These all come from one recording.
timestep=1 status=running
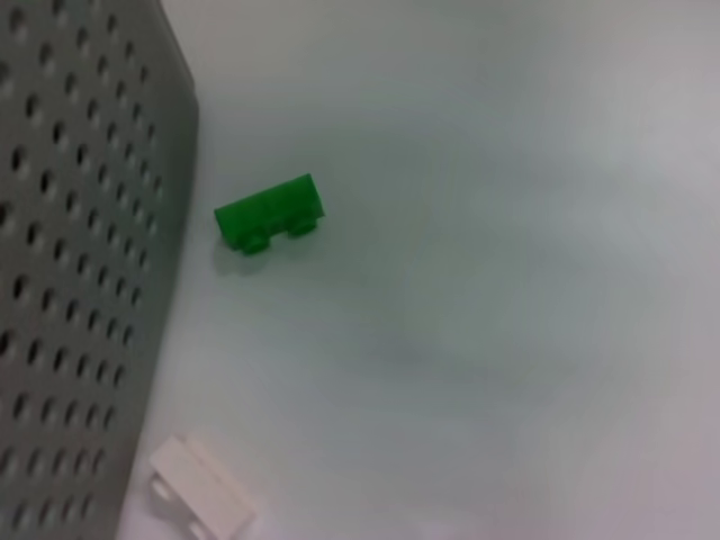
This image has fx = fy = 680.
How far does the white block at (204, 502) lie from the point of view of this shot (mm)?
187mm.

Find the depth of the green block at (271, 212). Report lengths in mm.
205mm.

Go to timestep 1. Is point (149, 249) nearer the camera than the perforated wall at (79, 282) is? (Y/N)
N.

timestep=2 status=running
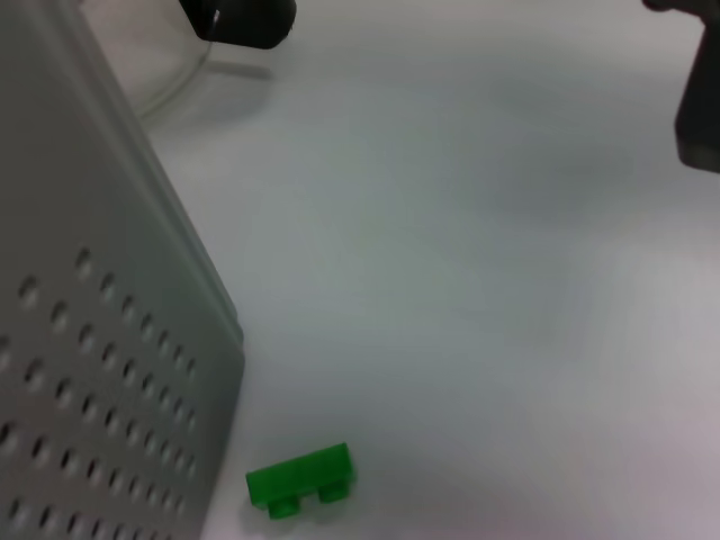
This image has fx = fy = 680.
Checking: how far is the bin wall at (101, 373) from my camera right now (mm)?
131mm.

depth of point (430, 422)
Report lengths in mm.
221mm.

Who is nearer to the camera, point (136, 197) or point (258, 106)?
Point (136, 197).

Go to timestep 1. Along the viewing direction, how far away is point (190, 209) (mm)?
223mm.

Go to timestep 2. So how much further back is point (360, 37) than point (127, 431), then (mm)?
144mm.

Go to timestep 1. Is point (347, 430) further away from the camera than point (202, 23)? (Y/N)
N.

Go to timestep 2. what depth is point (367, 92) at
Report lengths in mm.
280mm.

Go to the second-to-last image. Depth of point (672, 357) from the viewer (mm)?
203mm.

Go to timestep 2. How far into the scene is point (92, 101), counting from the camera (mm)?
116mm.

